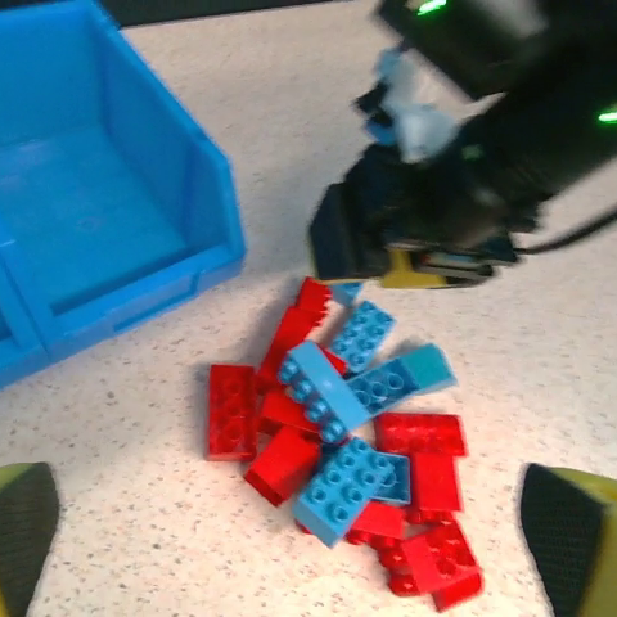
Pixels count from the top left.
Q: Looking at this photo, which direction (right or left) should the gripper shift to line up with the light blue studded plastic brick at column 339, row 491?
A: Right
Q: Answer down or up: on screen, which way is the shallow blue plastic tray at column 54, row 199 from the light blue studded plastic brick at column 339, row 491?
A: Up
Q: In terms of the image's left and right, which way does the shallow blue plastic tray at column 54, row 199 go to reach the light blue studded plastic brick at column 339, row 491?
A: Right
